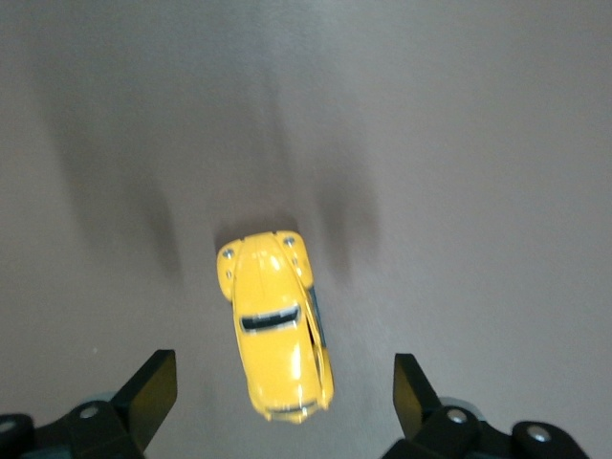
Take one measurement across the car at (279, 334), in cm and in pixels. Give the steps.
Actual size ≈ 9.2 cm
Edges: (254, 234), (301, 421)
Size in pixels = √((301 − 254)² + (421 − 234)²) = 193 px
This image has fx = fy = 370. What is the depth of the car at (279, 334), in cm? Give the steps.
Depth = focal length × actual size / size in pixels = 370 × 9.2 / 193 = 17.6 cm
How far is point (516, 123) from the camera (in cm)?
19.1
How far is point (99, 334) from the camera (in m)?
0.20
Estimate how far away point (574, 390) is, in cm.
21.6
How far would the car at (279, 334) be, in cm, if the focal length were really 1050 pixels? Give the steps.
Depth = focal length × actual size / size in pixels = 1050 × 9.2 / 193 = 50.1 cm
